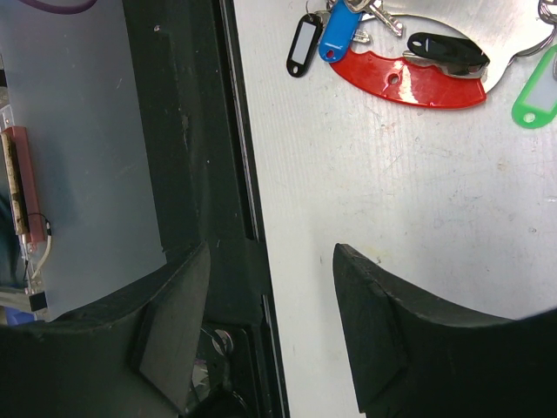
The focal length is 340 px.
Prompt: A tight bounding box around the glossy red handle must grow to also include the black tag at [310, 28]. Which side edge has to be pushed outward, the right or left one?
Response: left

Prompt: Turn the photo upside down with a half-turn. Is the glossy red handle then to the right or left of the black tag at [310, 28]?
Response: left

